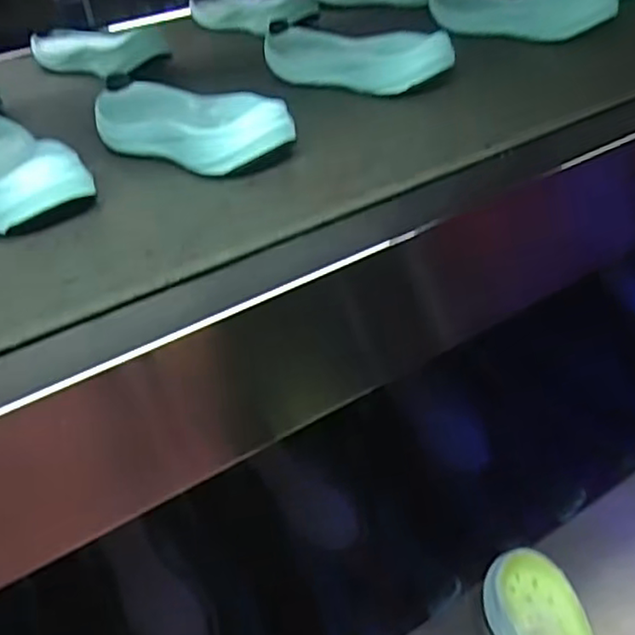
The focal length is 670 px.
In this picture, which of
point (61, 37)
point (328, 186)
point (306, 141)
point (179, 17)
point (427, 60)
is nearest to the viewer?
point (328, 186)

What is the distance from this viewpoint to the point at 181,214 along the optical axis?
0.433m

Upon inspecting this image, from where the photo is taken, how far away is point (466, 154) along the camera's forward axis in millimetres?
468

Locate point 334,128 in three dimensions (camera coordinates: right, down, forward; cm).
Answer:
(1.3, -15.2, 54.1)

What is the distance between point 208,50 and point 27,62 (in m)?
0.229

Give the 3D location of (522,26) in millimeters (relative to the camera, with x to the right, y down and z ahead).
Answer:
(216, -307, 710)

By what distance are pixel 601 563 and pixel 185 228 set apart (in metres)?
0.544

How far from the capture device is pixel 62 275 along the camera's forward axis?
0.385 meters

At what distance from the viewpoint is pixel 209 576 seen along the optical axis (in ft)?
2.350

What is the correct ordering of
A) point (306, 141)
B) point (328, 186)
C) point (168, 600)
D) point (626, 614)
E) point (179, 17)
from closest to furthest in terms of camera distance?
point (328, 186), point (306, 141), point (626, 614), point (168, 600), point (179, 17)

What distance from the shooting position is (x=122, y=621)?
0.693m

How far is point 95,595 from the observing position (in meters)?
0.709

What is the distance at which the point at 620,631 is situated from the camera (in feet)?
2.033

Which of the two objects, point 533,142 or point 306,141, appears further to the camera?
point 306,141

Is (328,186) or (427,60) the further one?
(427,60)

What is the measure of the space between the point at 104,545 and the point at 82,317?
47.8cm

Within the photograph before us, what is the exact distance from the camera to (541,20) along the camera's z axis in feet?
2.279

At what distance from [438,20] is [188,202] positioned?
479 mm

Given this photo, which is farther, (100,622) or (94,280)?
(100,622)

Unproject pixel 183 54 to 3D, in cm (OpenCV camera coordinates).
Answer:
(-17.1, -33.6, 85.9)

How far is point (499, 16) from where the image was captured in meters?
0.725

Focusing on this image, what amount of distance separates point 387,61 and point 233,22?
38.0cm

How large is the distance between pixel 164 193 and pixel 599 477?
25.57 inches
